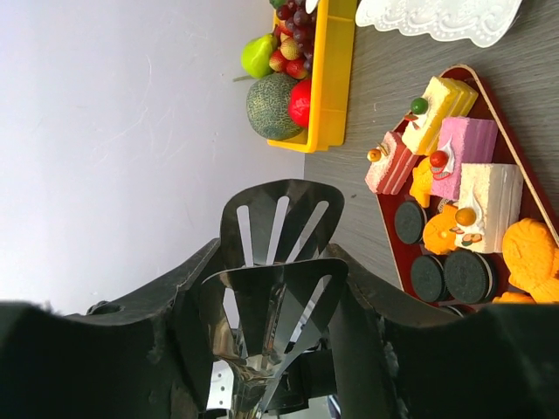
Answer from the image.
Query: Is the spot at pixel (7, 251) nearer the camera than the spot at pixel (357, 199) is?
Result: No.
Query: What distance separates the spot at pixel (32, 231) from the spot at pixel (514, 181) in cm? A rough figure will do. Write numbers in words.
Result: Seventy-four centimetres.
Query: How far from the camera would you say the spot at pixel (479, 105) is in cm? A rough figure will do. Write numbers in words.
Result: Twenty-nine centimetres.
